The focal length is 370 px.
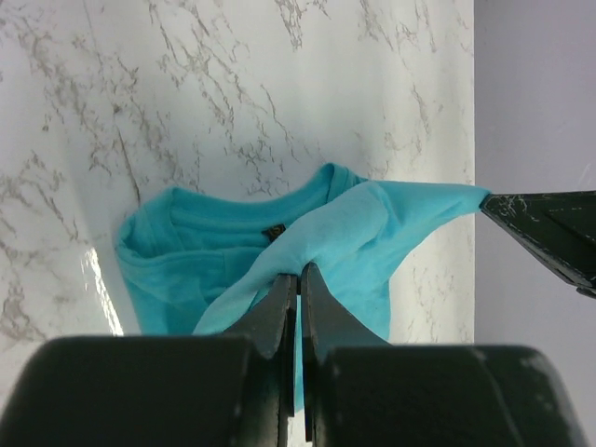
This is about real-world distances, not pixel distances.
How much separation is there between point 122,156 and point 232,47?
108 millimetres

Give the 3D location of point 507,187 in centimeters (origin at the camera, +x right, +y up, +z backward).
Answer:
(34.3, 6.3, -60.9)

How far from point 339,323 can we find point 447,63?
0.489 m

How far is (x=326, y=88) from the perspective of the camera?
32.0 centimetres

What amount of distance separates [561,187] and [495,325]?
280 millimetres

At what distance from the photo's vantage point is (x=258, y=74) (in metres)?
0.268

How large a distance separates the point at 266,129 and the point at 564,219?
0.710 ft

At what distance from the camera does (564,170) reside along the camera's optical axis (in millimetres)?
548

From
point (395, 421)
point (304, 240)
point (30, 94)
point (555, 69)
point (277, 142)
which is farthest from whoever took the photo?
point (555, 69)

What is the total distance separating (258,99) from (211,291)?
14.4 cm

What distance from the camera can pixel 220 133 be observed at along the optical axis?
0.251 meters

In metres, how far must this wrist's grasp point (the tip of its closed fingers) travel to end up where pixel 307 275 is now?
0.022

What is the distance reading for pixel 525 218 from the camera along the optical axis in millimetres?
247

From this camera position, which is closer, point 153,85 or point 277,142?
point 153,85

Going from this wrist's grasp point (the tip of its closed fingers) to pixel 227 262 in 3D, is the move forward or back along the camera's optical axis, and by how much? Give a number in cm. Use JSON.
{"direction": "forward", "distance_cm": 11.2}

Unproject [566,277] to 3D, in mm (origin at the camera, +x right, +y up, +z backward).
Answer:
(180, -36, -247)

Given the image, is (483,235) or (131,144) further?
(483,235)

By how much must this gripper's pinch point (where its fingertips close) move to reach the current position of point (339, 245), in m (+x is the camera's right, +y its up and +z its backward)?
(0.018, 0.009, -0.016)

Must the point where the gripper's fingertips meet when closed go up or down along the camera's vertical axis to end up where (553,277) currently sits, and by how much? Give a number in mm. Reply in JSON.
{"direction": "down", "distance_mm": 68}

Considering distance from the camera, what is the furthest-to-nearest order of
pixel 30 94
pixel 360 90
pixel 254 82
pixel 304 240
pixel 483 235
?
1. pixel 483 235
2. pixel 360 90
3. pixel 254 82
4. pixel 30 94
5. pixel 304 240

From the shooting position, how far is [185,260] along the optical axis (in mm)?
239

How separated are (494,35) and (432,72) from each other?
0.684 feet

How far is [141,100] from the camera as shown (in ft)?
0.696

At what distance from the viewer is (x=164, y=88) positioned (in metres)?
0.221

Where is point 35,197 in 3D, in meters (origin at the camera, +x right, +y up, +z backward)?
(-0.135, 0.014, -0.182)

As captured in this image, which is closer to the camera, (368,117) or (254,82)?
(254,82)

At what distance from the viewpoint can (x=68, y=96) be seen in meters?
0.187
